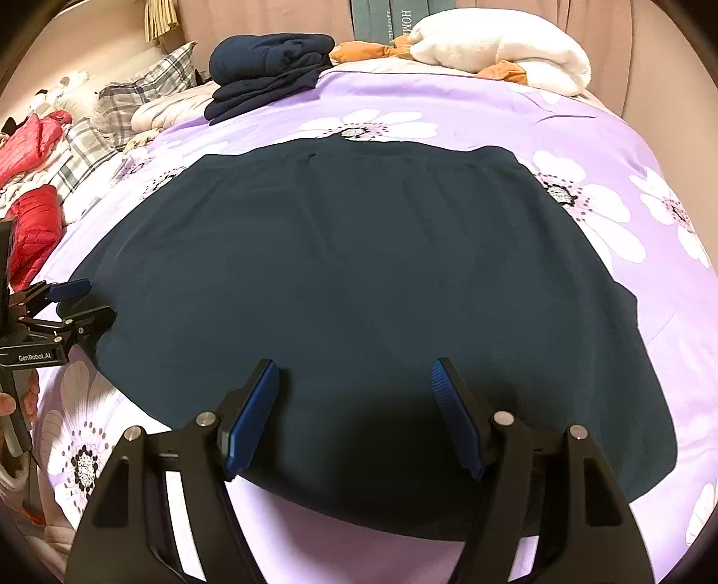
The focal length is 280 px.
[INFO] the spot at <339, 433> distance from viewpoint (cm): 11
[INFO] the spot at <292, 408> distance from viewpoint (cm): 11
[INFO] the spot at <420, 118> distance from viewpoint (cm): 38
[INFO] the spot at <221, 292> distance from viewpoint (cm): 17
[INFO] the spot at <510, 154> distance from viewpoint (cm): 25
